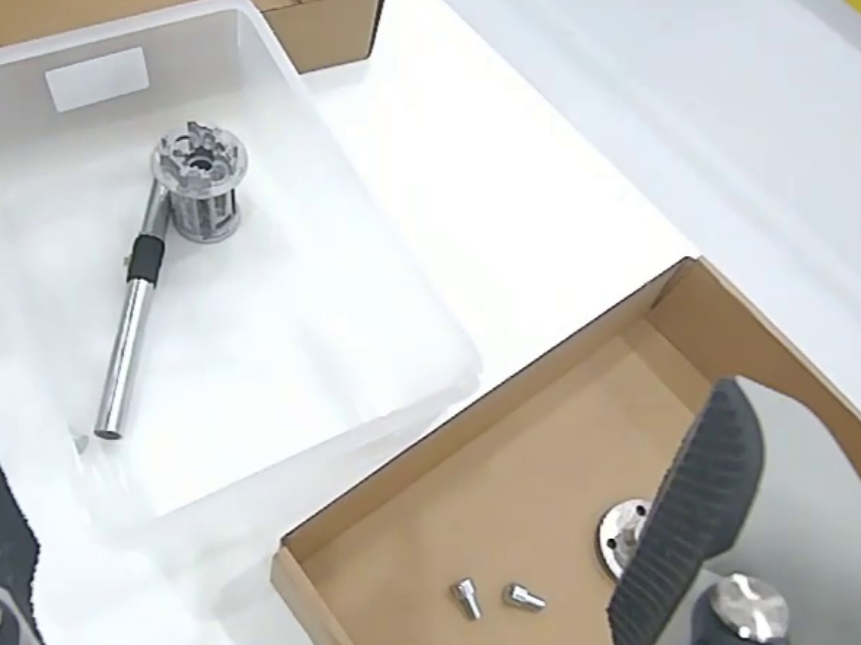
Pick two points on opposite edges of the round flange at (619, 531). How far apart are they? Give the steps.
Real size ≈ 4.5 cm
Endpoints: (606, 574), (629, 499)
Apparent size = √((629 − 606)² + (574 − 499)²) = 78 px
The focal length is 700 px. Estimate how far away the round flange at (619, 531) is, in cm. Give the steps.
Distance from the camera = focal length × real size ÷ apparent size = 700 × 4.5 ÷ 78 = 40.4 cm
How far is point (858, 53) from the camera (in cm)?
163.5
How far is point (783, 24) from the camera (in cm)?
164.5
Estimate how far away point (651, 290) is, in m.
0.43
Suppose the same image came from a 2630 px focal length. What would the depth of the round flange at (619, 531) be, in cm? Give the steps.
Distance from the camera = focal length × real size ÷ apparent size = 2630 × 4.5 ÷ 78 = 151.7 cm
